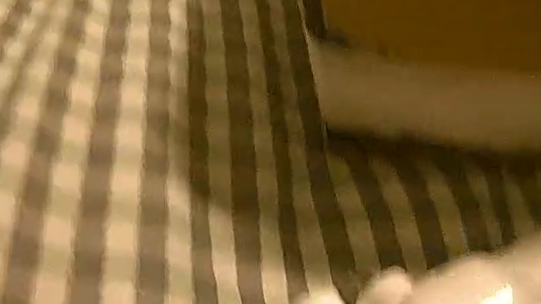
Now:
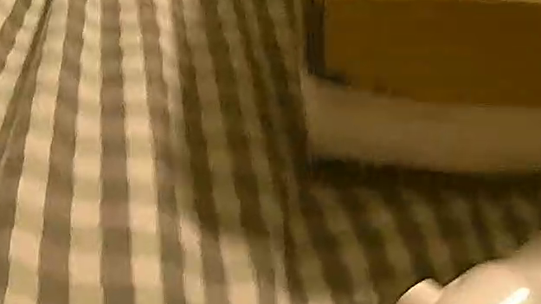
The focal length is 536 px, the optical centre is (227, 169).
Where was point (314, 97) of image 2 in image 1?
[319, 61]
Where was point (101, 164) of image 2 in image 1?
[92, 130]
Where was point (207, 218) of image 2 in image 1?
[199, 189]
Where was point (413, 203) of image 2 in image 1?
[430, 178]
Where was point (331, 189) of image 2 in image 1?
[342, 161]
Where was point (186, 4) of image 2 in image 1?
out of view
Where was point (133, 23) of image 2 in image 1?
out of view
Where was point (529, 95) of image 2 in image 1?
out of view
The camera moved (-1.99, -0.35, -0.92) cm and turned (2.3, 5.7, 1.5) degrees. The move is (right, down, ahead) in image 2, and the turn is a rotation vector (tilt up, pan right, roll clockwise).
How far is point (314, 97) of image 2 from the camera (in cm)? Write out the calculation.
Same point in image 1: (319, 61)
Lens distortion: small
Corrected for the turn = (319, 61) rotated by (-2.3, -5.7, -1.5) degrees = (262, 83)
Disparity in x = 262 - 314 = -52 px
Pixels from centre = 262 - 227 = 35 px
Depth = (focal length * move right - pixels from centre * move ahead) / disparity = (536 * (-1.99) - 35 * (-0.92)) / (-52) = (-1066.64 - (-32.2)) / (-52) = -1034.44 / (-52) = 19.9 cm
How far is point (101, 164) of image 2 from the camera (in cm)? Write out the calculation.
Same point in image 1: (92, 130)
Lens distortion: small
Corrected for the turn = (92, 130) rotated by (-2.3, -5.7, -1.5) degrees = (33, 155)
Disparity in x = 33 - 101 = -68 px
Pixels from centre = 33 - 227 = -194 px
Depth = (focal length * move right - pixels from centre * move ahead) / disparity = (536 * (-1.99) - (-194) * (-0.92)) / (-68) = (-1066.64 - 178.48) / (-68) = -1245.12 / (-68) = 18.3 cm
